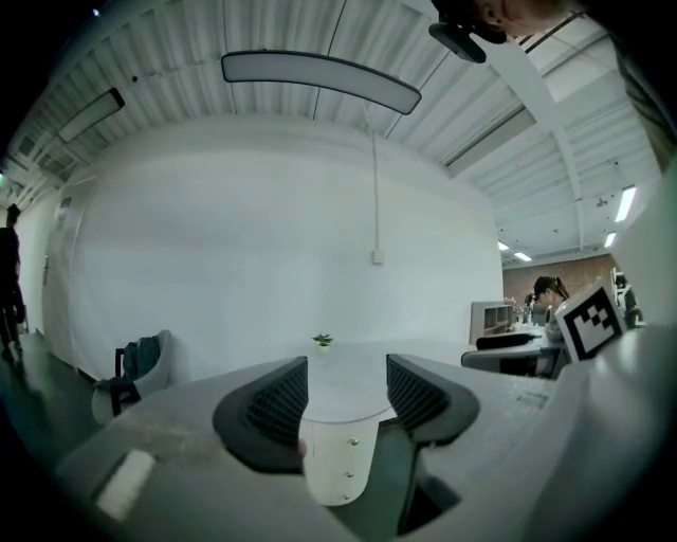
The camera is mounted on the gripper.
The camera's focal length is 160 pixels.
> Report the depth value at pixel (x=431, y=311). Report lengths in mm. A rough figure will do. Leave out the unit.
1165
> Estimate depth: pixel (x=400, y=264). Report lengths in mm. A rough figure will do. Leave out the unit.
1123
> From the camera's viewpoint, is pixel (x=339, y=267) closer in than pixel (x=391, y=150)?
Yes.
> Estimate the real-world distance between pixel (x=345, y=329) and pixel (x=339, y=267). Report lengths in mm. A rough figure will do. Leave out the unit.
393
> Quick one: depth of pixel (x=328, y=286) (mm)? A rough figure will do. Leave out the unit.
962
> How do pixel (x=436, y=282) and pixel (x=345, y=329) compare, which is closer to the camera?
pixel (x=345, y=329)
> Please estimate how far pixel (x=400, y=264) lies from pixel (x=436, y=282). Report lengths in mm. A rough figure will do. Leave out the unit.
391
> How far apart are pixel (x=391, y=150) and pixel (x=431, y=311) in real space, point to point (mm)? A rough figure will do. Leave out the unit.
1492
